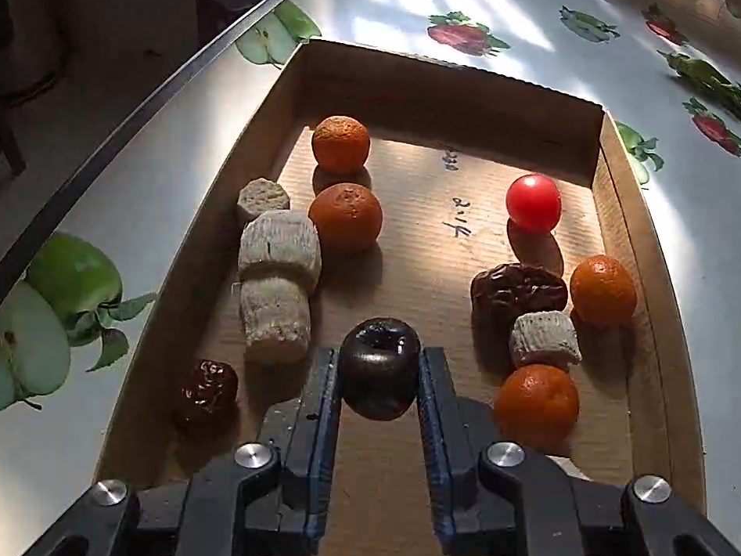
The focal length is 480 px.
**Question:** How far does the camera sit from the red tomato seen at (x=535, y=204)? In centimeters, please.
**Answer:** 23.2 cm or so.

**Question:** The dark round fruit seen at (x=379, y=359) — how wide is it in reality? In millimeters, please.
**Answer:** The dark round fruit seen at (x=379, y=359): about 19 mm.

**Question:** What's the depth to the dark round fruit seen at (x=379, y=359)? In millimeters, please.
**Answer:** Its depth is about 112 mm.

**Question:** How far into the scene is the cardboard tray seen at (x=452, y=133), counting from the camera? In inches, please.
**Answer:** It's about 11.6 in away.

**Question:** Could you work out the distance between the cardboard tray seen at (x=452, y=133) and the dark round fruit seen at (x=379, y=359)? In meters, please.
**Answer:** Looks like 0.211 m.

